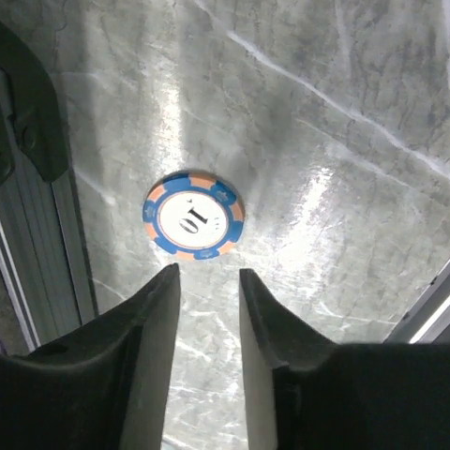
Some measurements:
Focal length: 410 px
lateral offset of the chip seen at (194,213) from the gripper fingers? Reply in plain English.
To line the gripper up with the chip seen at (194,213), it needs to move 0.5 cm left.
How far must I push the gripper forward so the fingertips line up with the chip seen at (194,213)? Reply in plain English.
In the pointing direction, the distance still to close between the jaws and the chip seen at (194,213) is 2.3 cm.
